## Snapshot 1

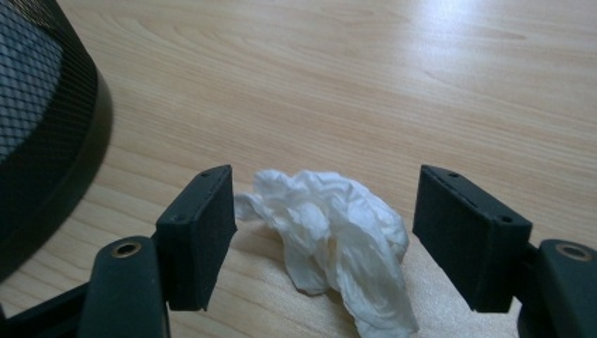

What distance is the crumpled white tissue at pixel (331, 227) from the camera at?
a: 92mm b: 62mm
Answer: a: 92mm
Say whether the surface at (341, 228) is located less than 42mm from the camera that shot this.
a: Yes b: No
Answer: b: No
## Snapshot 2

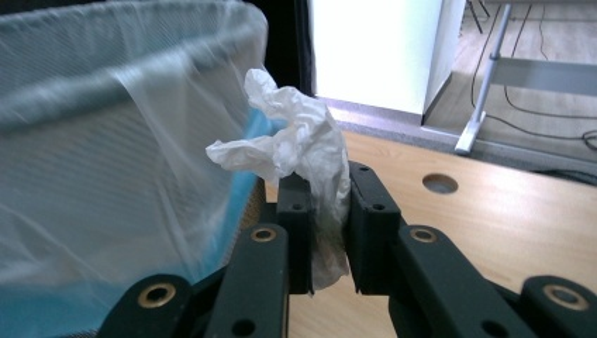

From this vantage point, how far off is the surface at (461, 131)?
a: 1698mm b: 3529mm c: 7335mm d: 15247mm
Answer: a: 1698mm
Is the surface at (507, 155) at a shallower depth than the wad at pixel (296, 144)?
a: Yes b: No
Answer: b: No
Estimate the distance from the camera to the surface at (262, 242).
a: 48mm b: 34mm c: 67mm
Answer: c: 67mm
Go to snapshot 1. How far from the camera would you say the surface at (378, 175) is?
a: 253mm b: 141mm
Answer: b: 141mm
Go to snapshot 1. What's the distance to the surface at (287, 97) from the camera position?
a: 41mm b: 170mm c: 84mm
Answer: b: 170mm
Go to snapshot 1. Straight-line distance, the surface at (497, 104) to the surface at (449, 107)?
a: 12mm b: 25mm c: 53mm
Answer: b: 25mm
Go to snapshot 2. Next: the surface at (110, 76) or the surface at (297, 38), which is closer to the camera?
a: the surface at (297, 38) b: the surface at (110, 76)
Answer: b: the surface at (110, 76)
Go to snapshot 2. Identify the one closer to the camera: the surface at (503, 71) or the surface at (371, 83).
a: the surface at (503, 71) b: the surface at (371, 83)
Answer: a: the surface at (503, 71)
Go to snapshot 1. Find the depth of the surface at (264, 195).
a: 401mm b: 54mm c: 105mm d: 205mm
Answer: c: 105mm
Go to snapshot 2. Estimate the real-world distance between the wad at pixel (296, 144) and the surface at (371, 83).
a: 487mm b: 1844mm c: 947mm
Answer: b: 1844mm
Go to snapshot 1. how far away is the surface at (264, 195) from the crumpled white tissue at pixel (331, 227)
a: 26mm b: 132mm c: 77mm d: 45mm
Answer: a: 26mm
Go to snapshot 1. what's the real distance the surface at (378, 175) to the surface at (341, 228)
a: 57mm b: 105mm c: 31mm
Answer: a: 57mm
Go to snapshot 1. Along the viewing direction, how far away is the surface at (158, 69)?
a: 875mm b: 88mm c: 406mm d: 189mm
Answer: d: 189mm
